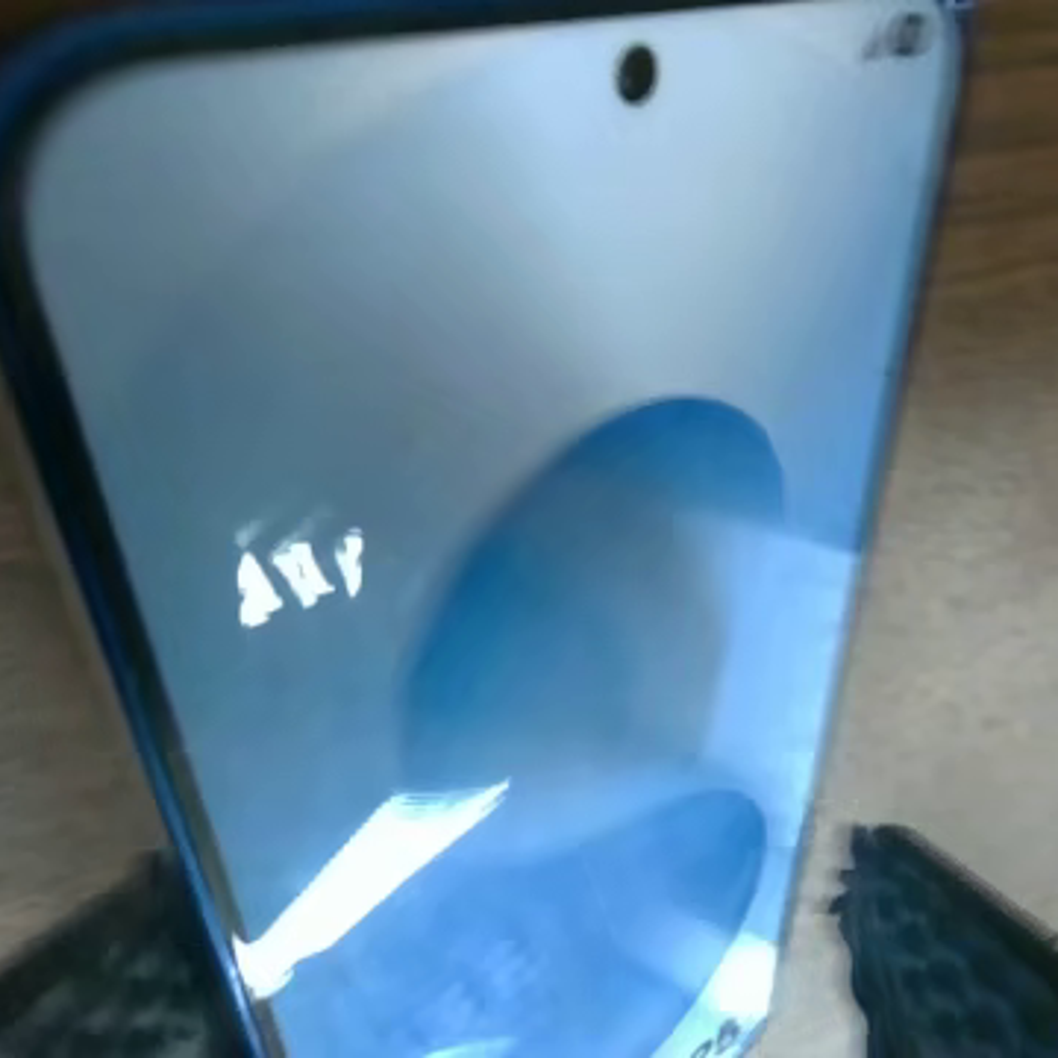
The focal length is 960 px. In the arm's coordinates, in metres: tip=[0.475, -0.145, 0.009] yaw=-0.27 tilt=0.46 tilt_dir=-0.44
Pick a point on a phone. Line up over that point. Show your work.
Phone: at (445, 277)
Spot straight below the gripper: (551, 835)
Offset right in the image ≈ -0.008 m
Offset up in the image ≈ 0.059 m
Image right, in the arm's axes = (cos(yaw), sin(yaw)) = (cos(-0.27), sin(-0.27)) = (0.964, -0.267)
Image up, in the arm's axes = (-sin(yaw), cos(yaw)) = (0.267, 0.964)
Move = offset right × image right + offset up × image up = -0.008 × (0.964, -0.267) + 0.059 × (0.267, 0.964) = (0.008, 0.059) m
Goal = tip + move = (0.475, -0.145) + (0.008, 0.059) = (0.483, -0.086) m
Length of the move = √(0.008² + 0.059²) = 0.060 m
Already lined up (within 0.02 m)? 0.060 ≥ 0.02, so no
